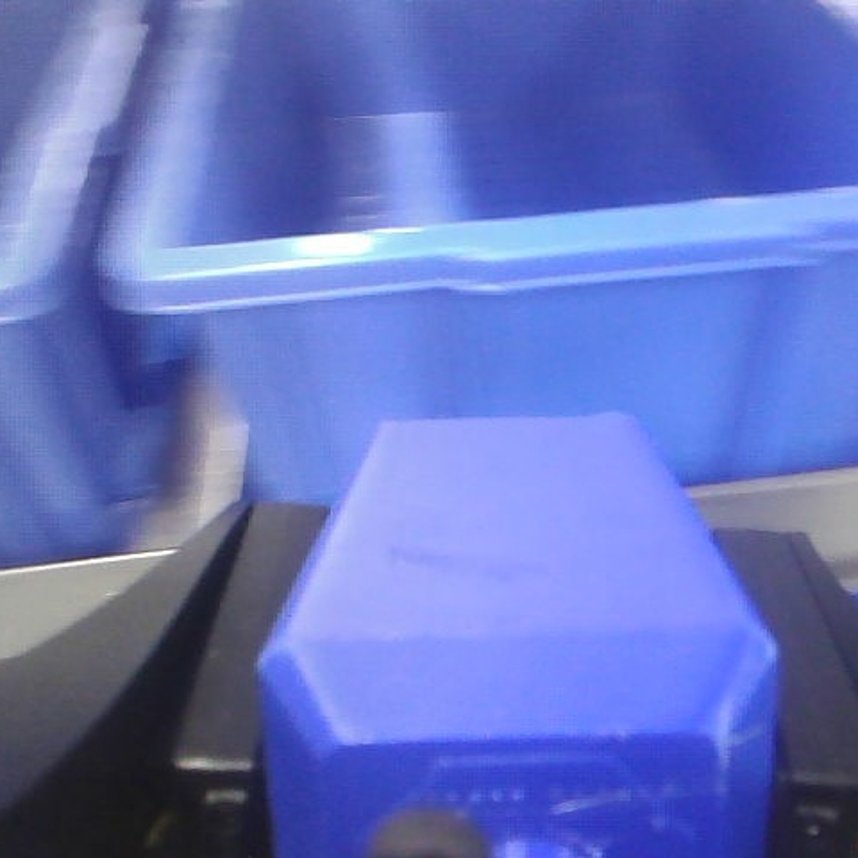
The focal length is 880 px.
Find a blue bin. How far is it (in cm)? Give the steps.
Location: (517, 644)
Endpoints: (272, 636), (769, 636)
Apparent span = 769 - 272 = 497 px
Actual span ~ 4.2 cm
Depth = focal length * actual span / apparent span = 880 * 4.2 / 497 = 7.4 cm
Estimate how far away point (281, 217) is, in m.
0.548
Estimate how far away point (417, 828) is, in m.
0.068
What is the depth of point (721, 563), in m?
0.085
